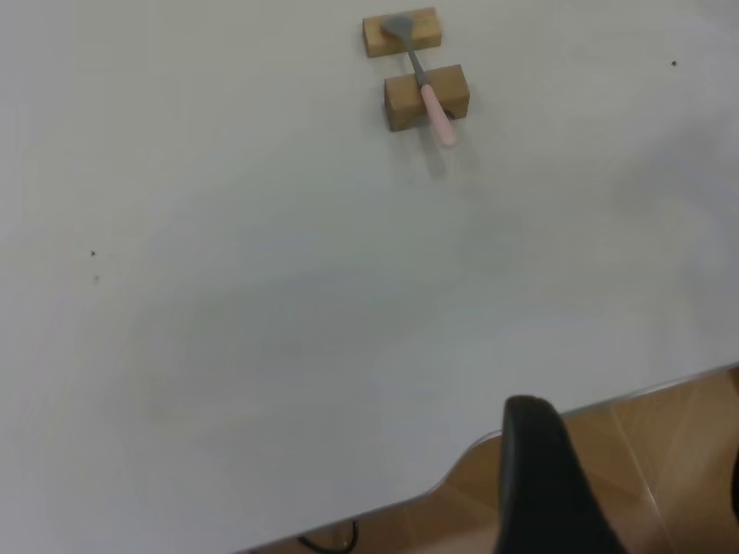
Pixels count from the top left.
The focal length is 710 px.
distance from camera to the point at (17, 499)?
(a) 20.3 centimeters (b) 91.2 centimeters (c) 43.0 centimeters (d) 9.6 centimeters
c
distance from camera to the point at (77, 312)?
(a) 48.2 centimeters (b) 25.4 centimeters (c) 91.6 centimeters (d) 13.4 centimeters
a
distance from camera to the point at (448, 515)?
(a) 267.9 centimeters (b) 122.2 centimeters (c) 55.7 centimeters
b
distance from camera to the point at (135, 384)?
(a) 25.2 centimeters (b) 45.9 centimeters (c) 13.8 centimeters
b
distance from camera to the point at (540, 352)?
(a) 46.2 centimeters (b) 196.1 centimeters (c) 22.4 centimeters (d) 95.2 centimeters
a
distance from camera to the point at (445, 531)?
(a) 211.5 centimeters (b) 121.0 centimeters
b
